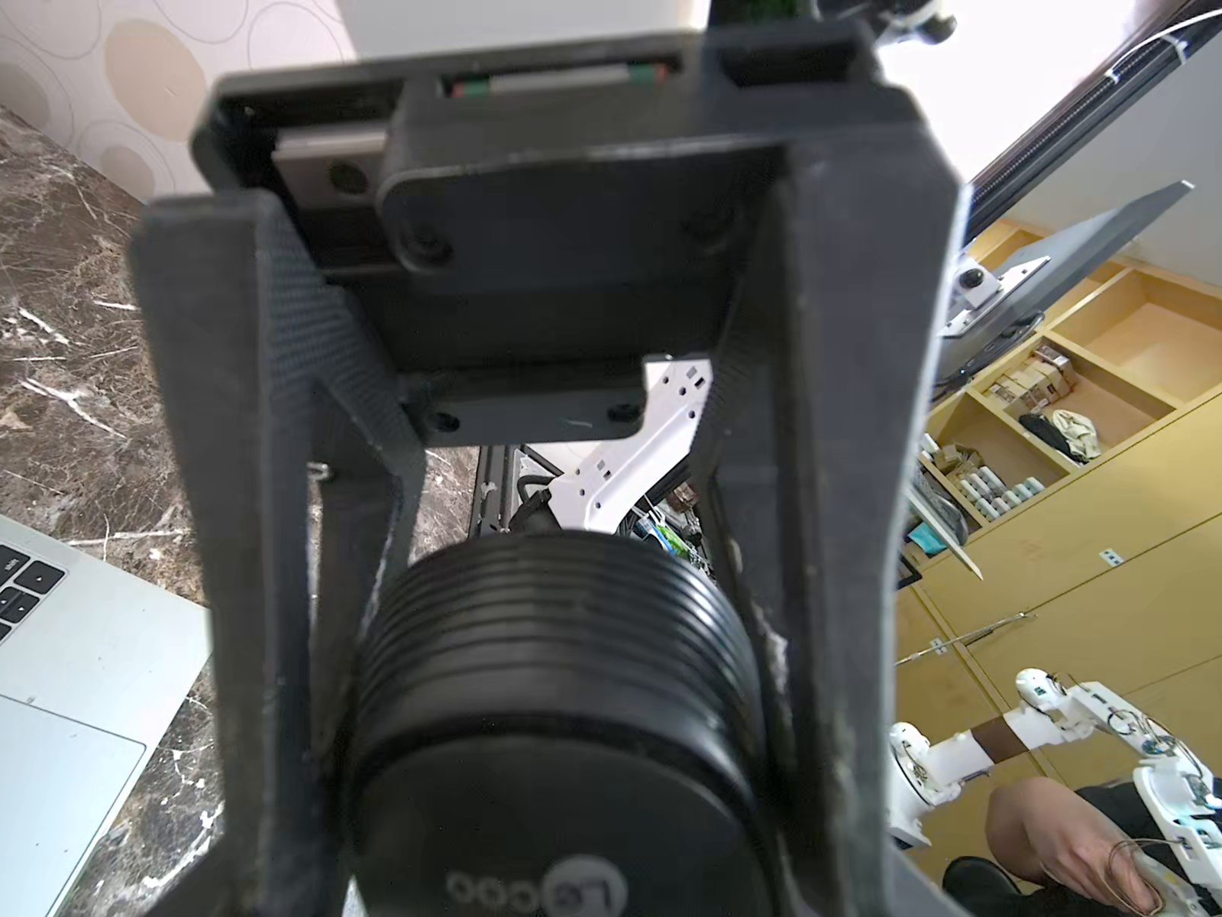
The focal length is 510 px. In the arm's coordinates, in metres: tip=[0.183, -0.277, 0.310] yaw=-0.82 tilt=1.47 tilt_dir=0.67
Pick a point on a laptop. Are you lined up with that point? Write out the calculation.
Laptop: pixel (13, 666)
Going straight down, the gripper lands: below the picture
Error right in the picture ~ -0.133 m
Error up in the picture ~ 0.116 m
Picture right, in the arm's axes = (cos(yaw), sin(yaw)) = (cos(-0.82), sin(-0.82)) = (0.682, -0.731)
Picture up, in the arm's axes = (-sin(yaw), cos(yaw)) = (0.731, 0.682)
Move = error right * picture right + error up * picture up = -0.133 * (0.682, -0.731) + 0.116 * (0.731, 0.682) = (-0.006, 0.176) m
New position = tip + move = (0.183, -0.277) + (-0.006, 0.176) = (0.177, -0.101) m
Length of the move = sqrt((-0.006)**2 + 0.176**2) = 0.176 m
Lined up (within 0.02 m)? 0.176 >= 0.02, so no
